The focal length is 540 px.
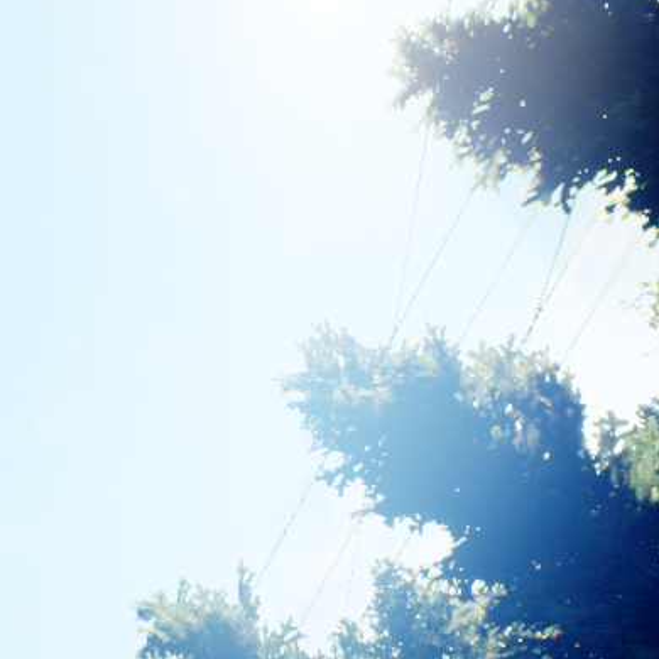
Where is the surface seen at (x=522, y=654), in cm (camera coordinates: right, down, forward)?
(247, 421, 673)

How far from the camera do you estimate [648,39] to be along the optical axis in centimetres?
697

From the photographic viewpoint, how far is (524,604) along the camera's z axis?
21.6 feet

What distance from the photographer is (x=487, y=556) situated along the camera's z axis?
19.6 feet

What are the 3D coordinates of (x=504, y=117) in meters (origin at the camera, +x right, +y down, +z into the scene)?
(2.64, -3.17, 9.05)

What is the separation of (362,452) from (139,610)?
588 cm

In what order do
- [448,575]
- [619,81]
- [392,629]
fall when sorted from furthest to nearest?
1. [392,629]
2. [619,81]
3. [448,575]

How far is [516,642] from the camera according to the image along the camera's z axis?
6972mm

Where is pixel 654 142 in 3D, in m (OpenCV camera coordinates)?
(3.97, -2.22, 7.38)

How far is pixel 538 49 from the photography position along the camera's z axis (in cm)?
796

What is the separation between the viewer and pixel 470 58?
9.40m

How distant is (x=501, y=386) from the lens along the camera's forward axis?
22.0ft

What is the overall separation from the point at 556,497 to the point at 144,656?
8053 mm

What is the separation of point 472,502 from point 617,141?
5374 millimetres

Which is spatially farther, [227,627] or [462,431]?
[227,627]

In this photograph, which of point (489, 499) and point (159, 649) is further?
point (159, 649)

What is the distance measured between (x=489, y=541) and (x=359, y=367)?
3.41 m

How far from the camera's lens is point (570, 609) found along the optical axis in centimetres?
551

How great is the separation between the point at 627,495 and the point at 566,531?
757 mm

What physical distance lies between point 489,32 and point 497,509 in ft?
23.0

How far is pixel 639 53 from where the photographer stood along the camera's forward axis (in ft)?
22.4

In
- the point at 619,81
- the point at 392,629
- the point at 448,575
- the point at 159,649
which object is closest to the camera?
the point at 448,575

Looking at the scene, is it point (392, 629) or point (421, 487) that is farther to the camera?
point (392, 629)
